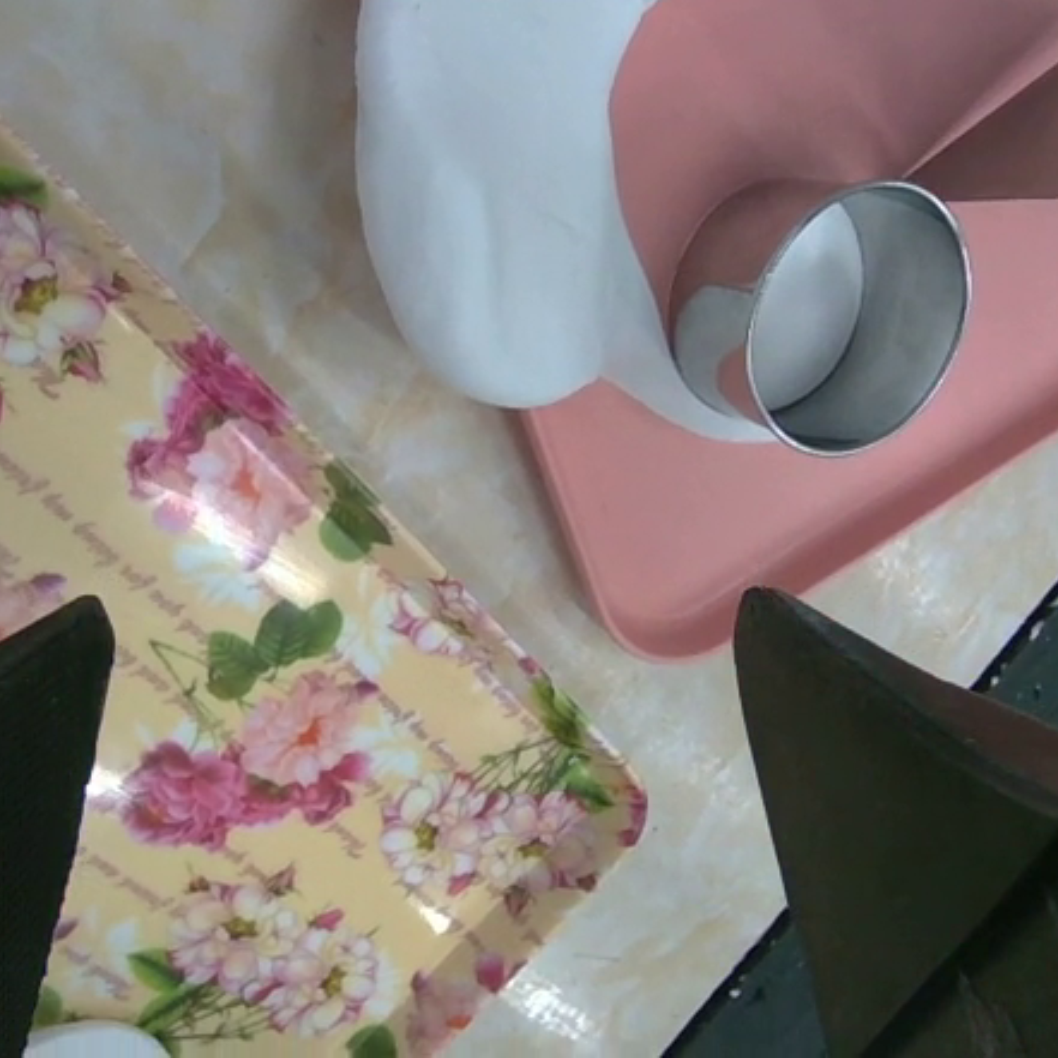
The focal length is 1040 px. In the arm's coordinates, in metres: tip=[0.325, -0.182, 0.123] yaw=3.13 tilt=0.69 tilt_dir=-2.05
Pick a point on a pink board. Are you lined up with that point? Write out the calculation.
Pink board: at (855, 25)
Spot straight below the gripper: (277, 459)
Offset right in the image ≈ 0.159 m
Offset up in the image ≈ 0.104 m
Image right, in the arm's axes = (cos(yaw), sin(yaw)) = (cos(3.13), sin(3.13)) = (-1.000, 0.012)
Image up, in the arm's axes = (-sin(yaw), cos(yaw)) = (-0.012, -1.000)
Move = offset right × image right + offset up × image up = 0.159 × (-1.000, 0.012) + 0.104 × (-0.012, -1.000) = (-0.160, -0.102) m
New position = tip + move = (0.325, -0.182) + (-0.160, -0.102) = (0.165, -0.284) m
Length of the move = √((-0.160)² + (-0.102)²) = 0.190 m
Lined up (within 0.02 m)? 0.190 ≥ 0.02, so no
